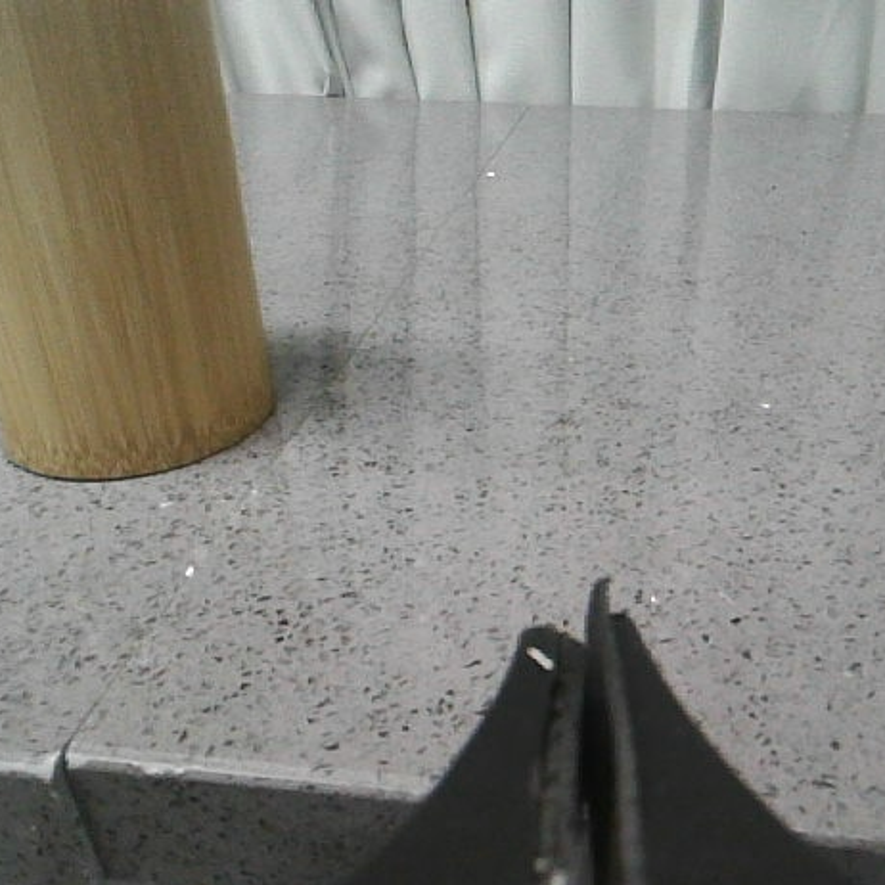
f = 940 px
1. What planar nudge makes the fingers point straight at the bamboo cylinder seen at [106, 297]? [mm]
122 mm left, then 18 mm up
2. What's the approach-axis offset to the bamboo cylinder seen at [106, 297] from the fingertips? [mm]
144 mm
